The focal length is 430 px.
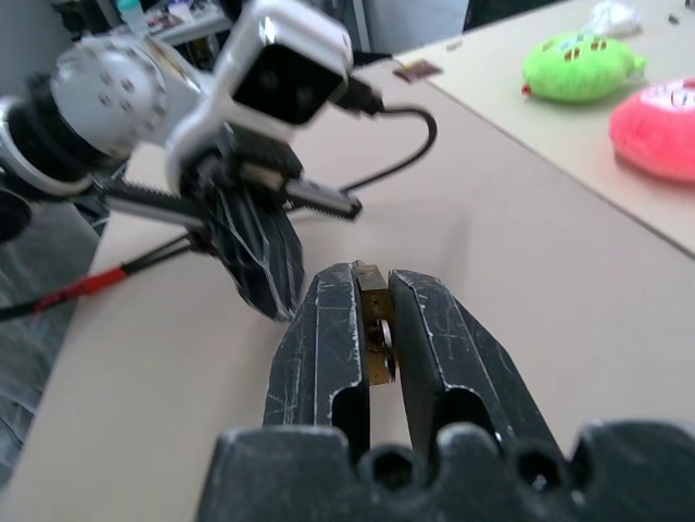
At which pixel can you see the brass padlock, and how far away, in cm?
(374, 327), 9.1 cm

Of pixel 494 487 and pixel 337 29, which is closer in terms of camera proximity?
pixel 494 487

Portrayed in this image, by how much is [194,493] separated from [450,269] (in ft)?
0.591

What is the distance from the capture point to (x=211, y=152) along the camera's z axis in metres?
0.194

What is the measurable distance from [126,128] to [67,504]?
0.196m

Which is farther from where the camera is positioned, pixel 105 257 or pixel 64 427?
pixel 105 257

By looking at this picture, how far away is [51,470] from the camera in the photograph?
0.707 ft

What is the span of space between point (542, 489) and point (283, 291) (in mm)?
110

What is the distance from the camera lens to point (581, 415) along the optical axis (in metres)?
0.178

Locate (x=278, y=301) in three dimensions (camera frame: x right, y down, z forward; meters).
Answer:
(-0.022, 0.015, 0.144)

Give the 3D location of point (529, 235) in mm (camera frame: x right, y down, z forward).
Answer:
(118, -13, 272)

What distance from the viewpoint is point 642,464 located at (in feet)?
0.149

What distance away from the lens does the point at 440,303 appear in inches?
3.02

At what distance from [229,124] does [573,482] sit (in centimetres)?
18.3

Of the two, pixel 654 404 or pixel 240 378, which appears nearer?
pixel 654 404

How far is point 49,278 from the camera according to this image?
702 millimetres

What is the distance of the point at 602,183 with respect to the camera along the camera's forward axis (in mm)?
296

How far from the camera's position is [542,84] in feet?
1.294
